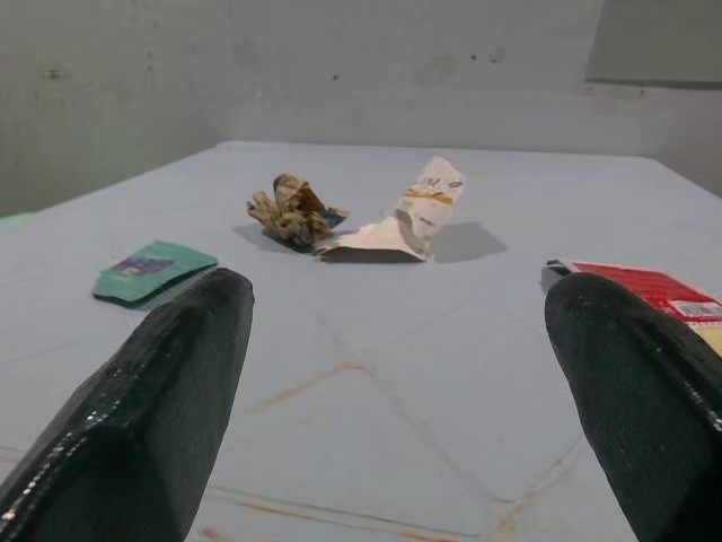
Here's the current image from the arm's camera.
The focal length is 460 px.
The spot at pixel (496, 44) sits 82 centimeters from the camera.
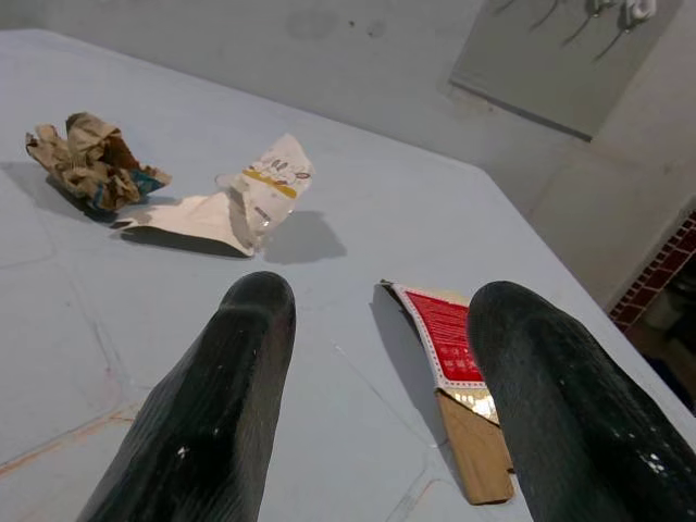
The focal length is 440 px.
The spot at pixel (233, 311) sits 8 centimeters from the camera.
